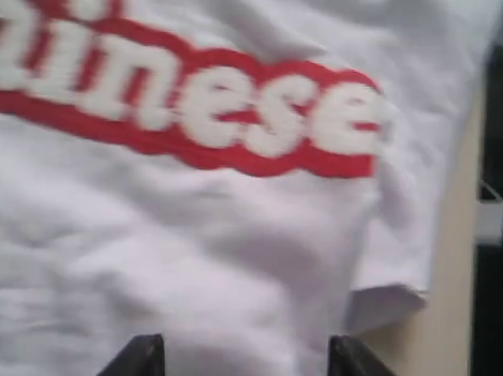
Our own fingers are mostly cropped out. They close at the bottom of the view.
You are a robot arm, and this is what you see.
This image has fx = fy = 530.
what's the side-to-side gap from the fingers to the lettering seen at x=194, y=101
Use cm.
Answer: Left 2.6 centimeters
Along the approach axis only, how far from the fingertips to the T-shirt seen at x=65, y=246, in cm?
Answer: 11.7 centimeters
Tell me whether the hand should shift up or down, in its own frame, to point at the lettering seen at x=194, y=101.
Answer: Up
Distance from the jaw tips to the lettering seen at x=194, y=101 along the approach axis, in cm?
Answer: 16.2 centimeters
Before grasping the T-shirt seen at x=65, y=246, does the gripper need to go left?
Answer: Yep
